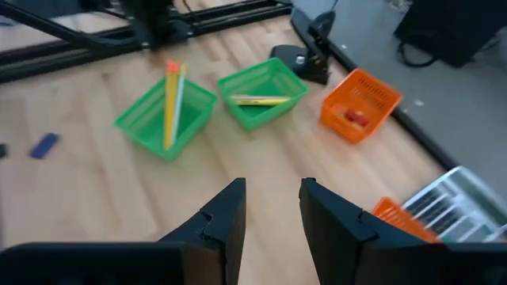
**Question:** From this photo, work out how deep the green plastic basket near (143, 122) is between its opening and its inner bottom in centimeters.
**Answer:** 4.9 cm.

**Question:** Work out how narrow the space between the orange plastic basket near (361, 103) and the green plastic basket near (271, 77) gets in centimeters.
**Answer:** 3.9 cm.

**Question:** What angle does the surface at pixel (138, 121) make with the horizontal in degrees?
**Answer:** 73 deg.

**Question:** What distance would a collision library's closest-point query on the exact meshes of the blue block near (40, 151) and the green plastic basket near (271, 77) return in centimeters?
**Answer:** 29.8 cm.

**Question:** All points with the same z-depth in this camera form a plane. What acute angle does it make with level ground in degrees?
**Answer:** 33 deg.

